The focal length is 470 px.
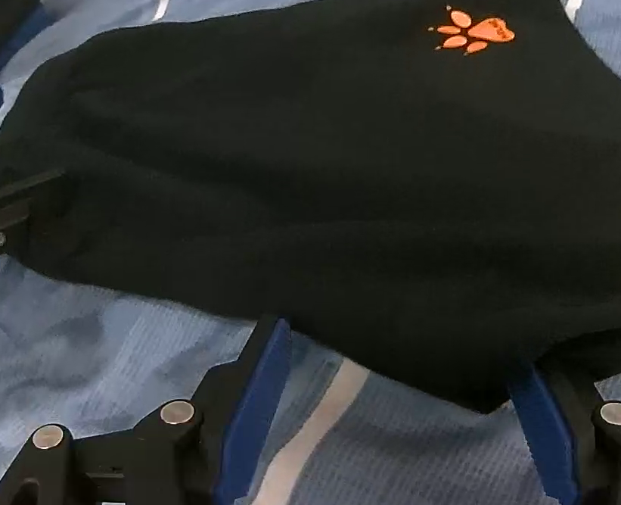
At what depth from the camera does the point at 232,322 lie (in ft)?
0.500

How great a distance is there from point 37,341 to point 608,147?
23.4 centimetres

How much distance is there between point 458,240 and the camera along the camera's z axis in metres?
0.124

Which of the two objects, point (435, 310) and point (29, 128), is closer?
point (435, 310)

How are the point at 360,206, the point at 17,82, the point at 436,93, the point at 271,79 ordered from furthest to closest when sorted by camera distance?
the point at 17,82 → the point at 271,79 → the point at 436,93 → the point at 360,206

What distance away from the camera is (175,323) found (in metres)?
0.160

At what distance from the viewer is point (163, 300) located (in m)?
0.166

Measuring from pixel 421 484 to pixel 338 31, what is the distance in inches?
7.58

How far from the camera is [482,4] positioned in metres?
0.201

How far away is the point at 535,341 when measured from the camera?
0.095 meters

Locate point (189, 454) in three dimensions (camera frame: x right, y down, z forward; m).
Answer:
(-0.023, 0.037, 0.078)

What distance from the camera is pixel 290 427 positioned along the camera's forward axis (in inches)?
4.85

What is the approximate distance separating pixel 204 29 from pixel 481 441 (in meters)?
0.233

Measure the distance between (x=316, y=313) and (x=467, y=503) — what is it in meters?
0.066

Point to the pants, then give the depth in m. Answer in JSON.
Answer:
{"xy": [373, 158], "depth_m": 0.154}

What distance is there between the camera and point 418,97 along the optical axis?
0.557 feet

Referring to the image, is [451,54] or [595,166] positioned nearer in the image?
[595,166]

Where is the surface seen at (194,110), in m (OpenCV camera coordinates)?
(-0.054, -0.062, 0.198)
